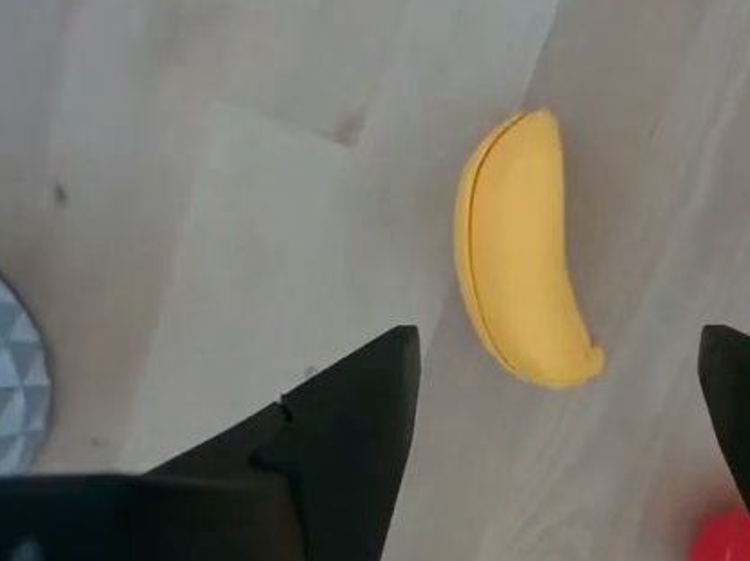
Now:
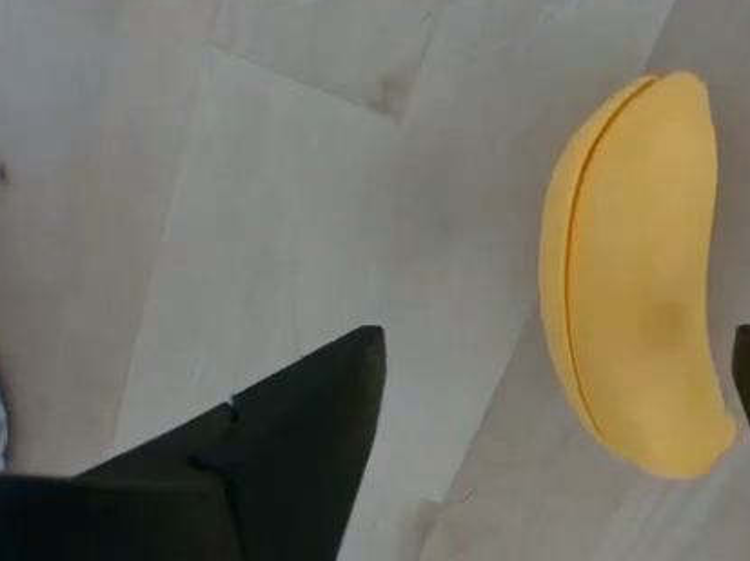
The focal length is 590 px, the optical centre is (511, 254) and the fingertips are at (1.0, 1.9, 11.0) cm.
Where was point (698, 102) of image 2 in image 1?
[551, 133]
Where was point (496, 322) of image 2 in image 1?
[427, 292]
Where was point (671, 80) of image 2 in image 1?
[530, 111]
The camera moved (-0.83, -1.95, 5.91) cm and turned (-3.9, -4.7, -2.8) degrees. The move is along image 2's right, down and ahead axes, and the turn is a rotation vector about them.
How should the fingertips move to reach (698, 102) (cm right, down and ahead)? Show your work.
Same point in image 1: (551, 133)
Lens distortion: small
With the camera's turn undone = (551, 133) rotated by (3.9, 4.7, 2.8) degrees = (608, 92)
Disparity in x = 608 - 698 = -90 px
Pixels from centre = 608 - 511 = 97 px
Depth = (focal length × move right - pixels from centre × move ahead) / disparity = (590 × (-0.83) - 97 × 5.91) / (-90) = (-489.7 - 573.27) / (-90) = -1062.97 / (-90) = 11.8 cm
Right of the camera = (x - centre x) × depth / focal length = (698 - 511) × 11.8 / 590 = 3.7 cm
Down from the camera = (y - centre y) × depth / focal length = (102 - 254) × 11.8 / 590 = -3.0 cm
From the fingertips = (right, down, depth) - fingertips = (3.7, -3.0, 11.8) - (1.0, 1.9, 11.0) = (2.7, -4.9, 0.8) cm
Between the fingers? no
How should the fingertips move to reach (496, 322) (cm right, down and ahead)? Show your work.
Same point in image 1: (427, 292)
Lens distortion: small
With the camera's turn undone = (427, 292) rotated by (3.9, 4.7, 2.8) degrees = (475, 249)
Disparity in y = 249 - 322 = -73 px
Pixels from centre = 249 - 254 = -5 px
Depth = (focal length × move down - pixels from centre × move ahead) / disparity = (590 × (-1.95) - (-5) × 5.91) / (-73) = (-1150.5 - (-29.55)) / (-73) = -1120.95 / (-73) = 15.4 cm
Right of the camera = (x - centre x) × depth / focal length = (496 - 511) × 15.4 / 590 = -0.4 cm
Down from the camera = (y - centre y) × depth / focal length = (322 - 254) × 15.4 / 590 = 1.8 cm
From the fingertips = (right, down, depth) - fingertips = (-0.4, 1.8, 15.4) - (1.0, 1.9, 11.0) = (-1.4, -0.1, 4.4) cm
Between the fingers? no
